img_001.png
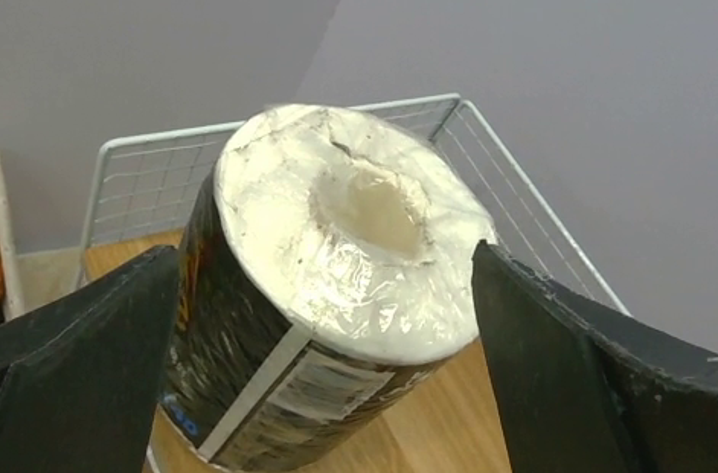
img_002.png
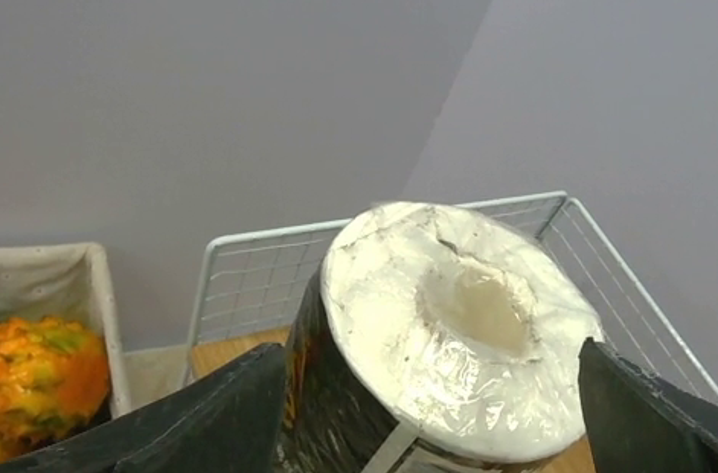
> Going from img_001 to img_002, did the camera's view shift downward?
No.
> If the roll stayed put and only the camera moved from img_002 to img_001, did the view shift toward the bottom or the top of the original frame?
The bottom.
